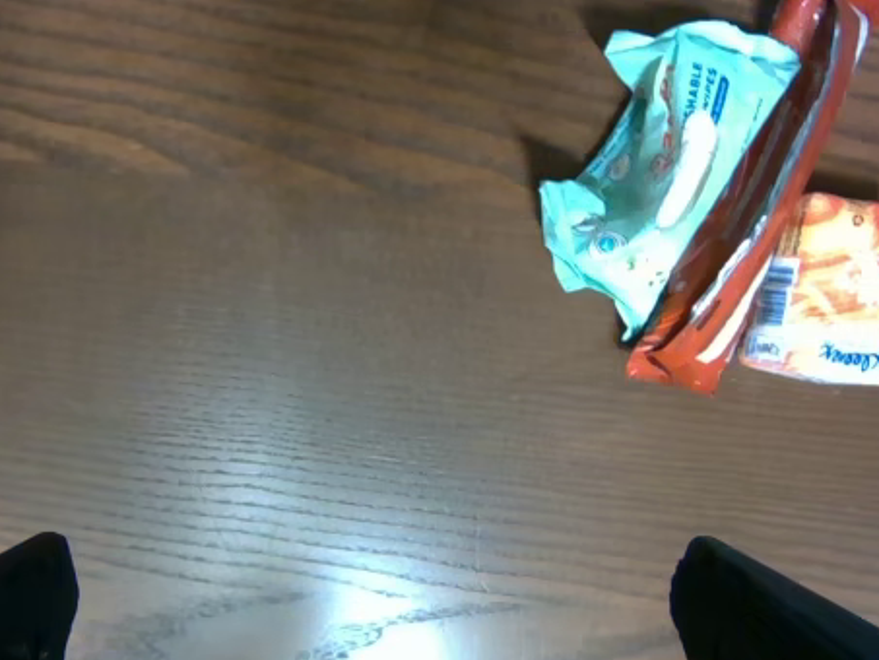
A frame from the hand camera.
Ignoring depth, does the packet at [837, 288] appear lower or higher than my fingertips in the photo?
higher
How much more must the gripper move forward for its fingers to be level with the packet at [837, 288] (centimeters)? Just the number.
16.5
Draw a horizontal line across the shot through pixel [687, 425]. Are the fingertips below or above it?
below
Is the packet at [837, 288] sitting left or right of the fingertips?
right
